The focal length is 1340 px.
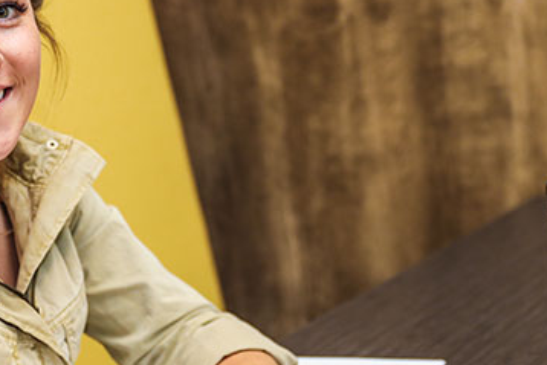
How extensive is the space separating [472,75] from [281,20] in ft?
1.07

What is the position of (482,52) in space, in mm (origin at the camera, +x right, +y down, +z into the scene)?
(323, -202, 2129)

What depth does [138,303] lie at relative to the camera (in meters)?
1.38

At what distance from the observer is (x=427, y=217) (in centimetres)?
223

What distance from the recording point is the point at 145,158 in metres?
2.09

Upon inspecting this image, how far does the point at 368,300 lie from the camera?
1.62 m

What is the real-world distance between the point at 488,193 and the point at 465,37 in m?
0.25

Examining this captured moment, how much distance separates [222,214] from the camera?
237 cm

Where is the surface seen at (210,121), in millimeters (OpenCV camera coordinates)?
(-110, -106, 2328)

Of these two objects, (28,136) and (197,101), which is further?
(197,101)

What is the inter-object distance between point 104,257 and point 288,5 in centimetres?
95

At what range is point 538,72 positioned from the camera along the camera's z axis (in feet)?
6.90

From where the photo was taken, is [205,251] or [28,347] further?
[205,251]

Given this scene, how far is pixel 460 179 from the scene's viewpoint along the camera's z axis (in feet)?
7.20

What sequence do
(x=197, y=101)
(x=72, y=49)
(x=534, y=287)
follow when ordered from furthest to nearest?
1. (x=197, y=101)
2. (x=72, y=49)
3. (x=534, y=287)

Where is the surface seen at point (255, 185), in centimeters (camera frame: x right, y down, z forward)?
(-3, 1, 233)

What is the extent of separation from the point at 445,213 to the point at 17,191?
106 cm

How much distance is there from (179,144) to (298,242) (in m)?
0.29

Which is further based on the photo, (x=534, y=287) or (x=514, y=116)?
(x=514, y=116)

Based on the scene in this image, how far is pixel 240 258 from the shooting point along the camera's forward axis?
2377 mm

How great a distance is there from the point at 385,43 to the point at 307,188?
288 mm

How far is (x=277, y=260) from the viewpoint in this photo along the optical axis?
235cm

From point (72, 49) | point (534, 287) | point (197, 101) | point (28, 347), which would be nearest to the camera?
point (28, 347)
